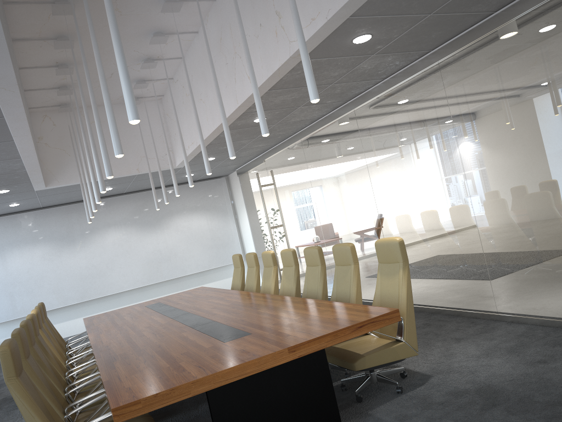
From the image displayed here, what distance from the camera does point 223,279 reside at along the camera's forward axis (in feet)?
45.9

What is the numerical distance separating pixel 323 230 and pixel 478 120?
14.6ft

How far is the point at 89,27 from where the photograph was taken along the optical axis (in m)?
4.01

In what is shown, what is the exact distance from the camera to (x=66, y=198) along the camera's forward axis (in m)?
11.5

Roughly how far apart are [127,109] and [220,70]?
13.9 ft

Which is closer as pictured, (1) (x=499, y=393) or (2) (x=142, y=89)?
(1) (x=499, y=393)

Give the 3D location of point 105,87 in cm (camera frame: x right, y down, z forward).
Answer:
(-144, -101, 399)

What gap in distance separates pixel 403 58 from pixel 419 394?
4.05m

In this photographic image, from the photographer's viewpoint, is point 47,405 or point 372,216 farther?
point 372,216

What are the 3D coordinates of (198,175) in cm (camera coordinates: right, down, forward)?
(-215, -94, 1277)

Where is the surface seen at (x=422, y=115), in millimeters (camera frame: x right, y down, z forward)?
(1922, -1295, 6618)

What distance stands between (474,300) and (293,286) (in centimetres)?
244

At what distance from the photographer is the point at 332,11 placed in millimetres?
4302

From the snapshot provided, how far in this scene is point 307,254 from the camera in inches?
258

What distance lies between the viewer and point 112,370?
4176 mm

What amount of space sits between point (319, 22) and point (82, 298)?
1021 cm

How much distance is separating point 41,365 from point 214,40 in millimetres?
4776

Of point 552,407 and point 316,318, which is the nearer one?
point 552,407

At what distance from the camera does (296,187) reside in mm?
10427

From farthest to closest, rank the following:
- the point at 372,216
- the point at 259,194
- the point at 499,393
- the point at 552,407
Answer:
1. the point at 259,194
2. the point at 372,216
3. the point at 499,393
4. the point at 552,407

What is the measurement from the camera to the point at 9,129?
5.45 metres

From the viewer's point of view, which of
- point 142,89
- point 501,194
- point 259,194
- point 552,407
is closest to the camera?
point 552,407

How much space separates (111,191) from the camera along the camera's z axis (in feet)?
39.8
